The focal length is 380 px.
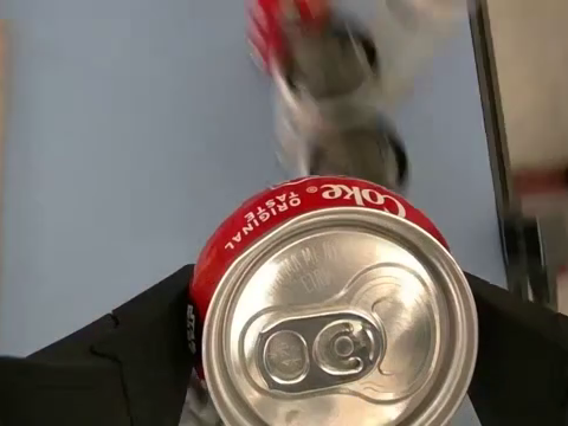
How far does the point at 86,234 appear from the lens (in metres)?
0.334

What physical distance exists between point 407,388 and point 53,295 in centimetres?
33.8

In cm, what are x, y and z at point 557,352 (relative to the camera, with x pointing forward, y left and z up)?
(6.2, -4.5, -2.3)

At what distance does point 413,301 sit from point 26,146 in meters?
0.377

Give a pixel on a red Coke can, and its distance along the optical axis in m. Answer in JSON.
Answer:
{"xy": [334, 310], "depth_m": 0.071}

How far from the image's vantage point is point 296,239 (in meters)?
0.072

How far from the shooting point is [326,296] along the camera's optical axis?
0.236ft

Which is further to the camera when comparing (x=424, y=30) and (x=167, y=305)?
(x=424, y=30)

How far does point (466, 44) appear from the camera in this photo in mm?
383

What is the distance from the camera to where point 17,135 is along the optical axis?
1.118ft

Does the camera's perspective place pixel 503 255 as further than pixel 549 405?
Yes

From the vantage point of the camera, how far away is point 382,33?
0.881ft

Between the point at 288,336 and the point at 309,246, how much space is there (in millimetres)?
17

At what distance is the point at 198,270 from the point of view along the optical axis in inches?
3.32

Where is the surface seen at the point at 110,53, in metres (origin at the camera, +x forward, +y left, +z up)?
(0.357, 0.162, 0.149)

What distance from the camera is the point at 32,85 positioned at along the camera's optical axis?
1.141 ft

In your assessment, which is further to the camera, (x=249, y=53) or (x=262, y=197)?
(x=249, y=53)

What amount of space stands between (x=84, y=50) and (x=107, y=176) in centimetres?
12.3
